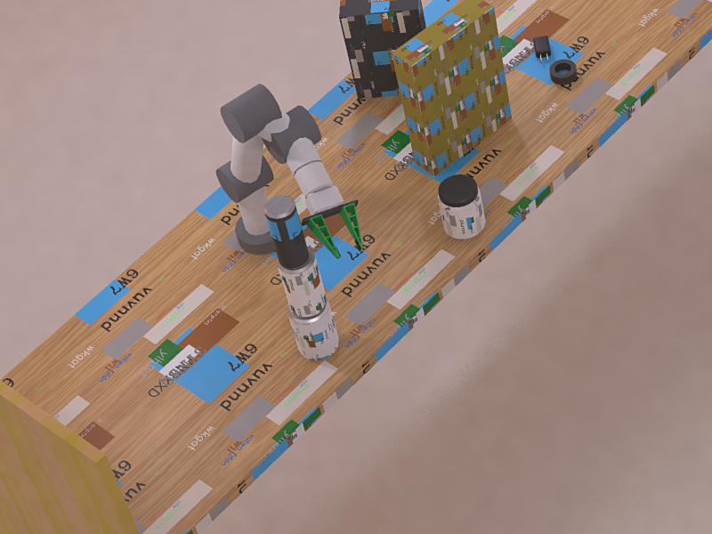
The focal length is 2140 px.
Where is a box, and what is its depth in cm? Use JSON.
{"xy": [377, 41], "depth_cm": 408.5}
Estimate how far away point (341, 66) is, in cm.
521.3
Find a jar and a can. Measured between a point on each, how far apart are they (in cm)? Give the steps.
Jar: at (461, 206), depth: about 384.2 cm
Can: at (286, 231), depth: about 354.0 cm
Difference across the image: about 30.9 cm
Depth difference = 384.2 - 354.0 = 30.2 cm
Total distance = sqrt(difference across the image^2 + depth difference^2) = sqrt(30.9^2 + 30.2^2) = 43.2 cm
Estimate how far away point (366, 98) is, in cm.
419.9
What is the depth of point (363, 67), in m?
4.137
